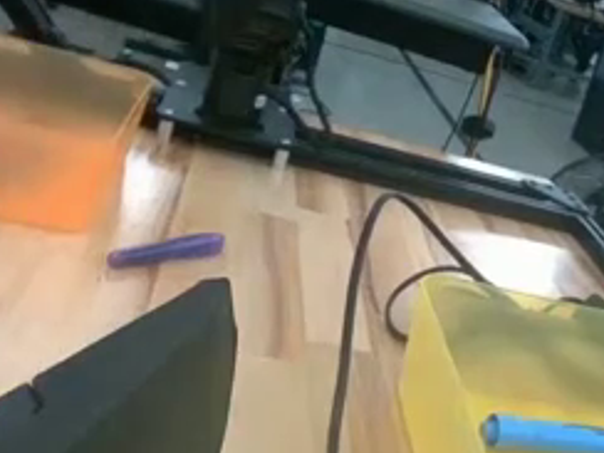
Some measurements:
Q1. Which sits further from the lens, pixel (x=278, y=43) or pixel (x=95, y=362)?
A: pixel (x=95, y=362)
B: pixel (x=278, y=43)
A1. B: pixel (x=278, y=43)

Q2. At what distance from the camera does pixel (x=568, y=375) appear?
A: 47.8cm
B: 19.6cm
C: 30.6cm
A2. A: 47.8cm

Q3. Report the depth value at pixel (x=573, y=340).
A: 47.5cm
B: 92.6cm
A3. A: 47.5cm

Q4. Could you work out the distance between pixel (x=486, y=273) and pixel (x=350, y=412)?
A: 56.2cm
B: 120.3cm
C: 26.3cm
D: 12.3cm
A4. C: 26.3cm

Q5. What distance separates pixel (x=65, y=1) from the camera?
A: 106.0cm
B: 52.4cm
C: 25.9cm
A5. A: 106.0cm

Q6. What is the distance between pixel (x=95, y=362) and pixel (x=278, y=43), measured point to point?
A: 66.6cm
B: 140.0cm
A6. A: 66.6cm

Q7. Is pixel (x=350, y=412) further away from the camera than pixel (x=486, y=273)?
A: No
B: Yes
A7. A: No

